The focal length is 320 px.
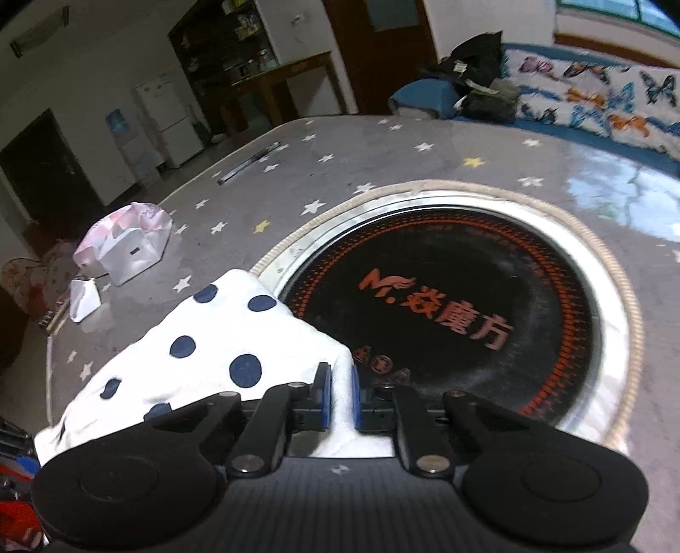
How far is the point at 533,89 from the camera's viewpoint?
3.612 ft

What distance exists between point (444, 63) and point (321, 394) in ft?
5.530

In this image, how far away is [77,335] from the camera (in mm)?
322

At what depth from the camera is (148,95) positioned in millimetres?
3059

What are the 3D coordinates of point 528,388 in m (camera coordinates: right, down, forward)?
(0.104, 0.051, 0.147)

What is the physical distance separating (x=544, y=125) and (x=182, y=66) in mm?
4849

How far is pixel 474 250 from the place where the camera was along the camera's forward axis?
0.755 ft

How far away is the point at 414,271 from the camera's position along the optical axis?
0.234 meters

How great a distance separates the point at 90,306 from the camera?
348mm

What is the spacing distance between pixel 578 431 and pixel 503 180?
0.252 m

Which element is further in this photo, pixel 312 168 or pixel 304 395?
pixel 312 168

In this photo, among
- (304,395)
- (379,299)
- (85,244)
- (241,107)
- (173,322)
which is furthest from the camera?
(241,107)

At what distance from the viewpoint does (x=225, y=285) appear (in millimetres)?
212

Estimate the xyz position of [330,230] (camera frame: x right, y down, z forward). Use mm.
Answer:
(-9, -61, 300)

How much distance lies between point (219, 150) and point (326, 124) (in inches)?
150.14

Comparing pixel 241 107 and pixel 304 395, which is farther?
pixel 241 107

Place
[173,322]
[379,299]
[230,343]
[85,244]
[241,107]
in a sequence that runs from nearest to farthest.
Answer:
[230,343]
[173,322]
[379,299]
[85,244]
[241,107]

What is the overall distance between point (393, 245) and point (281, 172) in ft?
0.866

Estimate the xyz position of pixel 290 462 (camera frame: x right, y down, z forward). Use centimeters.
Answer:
(-1.0, 3.4, 5.8)

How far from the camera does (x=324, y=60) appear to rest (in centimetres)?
211.0

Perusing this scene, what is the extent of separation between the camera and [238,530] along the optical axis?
3.8 centimetres

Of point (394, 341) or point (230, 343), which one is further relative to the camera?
point (394, 341)

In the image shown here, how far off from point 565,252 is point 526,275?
46mm
